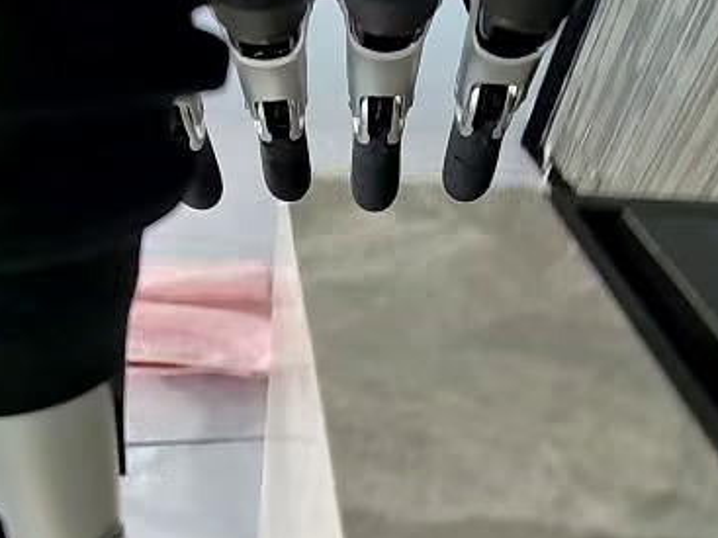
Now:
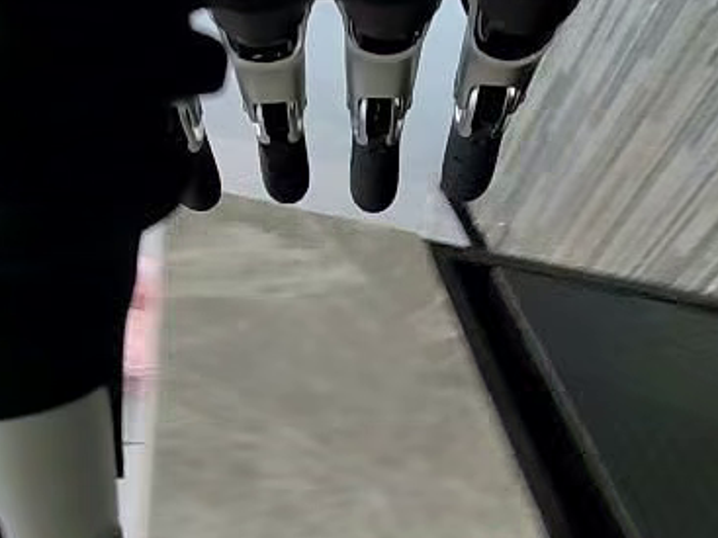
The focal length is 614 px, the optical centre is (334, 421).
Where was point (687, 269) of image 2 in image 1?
out of view
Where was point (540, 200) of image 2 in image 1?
[637, 141]
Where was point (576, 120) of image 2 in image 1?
[668, 48]
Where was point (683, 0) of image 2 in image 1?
out of view
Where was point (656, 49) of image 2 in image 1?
out of view
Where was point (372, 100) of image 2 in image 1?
on the gripper
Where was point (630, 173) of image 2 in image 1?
out of view
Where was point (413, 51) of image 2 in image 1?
on the gripper
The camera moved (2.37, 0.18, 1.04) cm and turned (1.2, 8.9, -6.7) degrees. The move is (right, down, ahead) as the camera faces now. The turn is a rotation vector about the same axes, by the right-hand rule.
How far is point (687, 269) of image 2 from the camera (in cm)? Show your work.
Match in image 1: out of view, so can't triangulate
Depth ≈ 93.1 cm
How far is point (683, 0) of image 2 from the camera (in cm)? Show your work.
Match in image 1: out of view, so can't triangulate
Depth ≈ 93.3 cm
